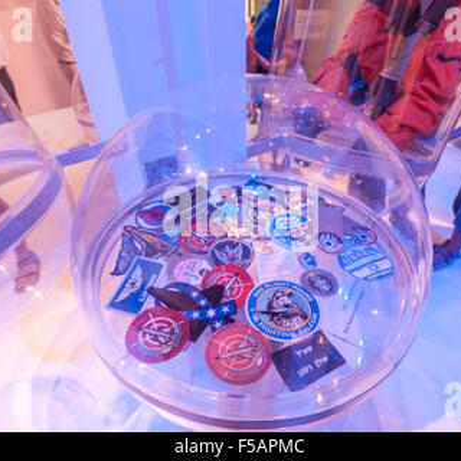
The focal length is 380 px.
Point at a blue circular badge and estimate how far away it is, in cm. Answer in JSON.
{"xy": [283, 310], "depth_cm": 48.5}
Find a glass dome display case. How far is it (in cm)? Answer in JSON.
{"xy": [251, 257], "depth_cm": 56.1}
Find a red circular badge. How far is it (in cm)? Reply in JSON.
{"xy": [157, 334], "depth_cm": 45.3}
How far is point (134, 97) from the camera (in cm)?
60.3
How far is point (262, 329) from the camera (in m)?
0.462
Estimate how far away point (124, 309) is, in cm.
48.1
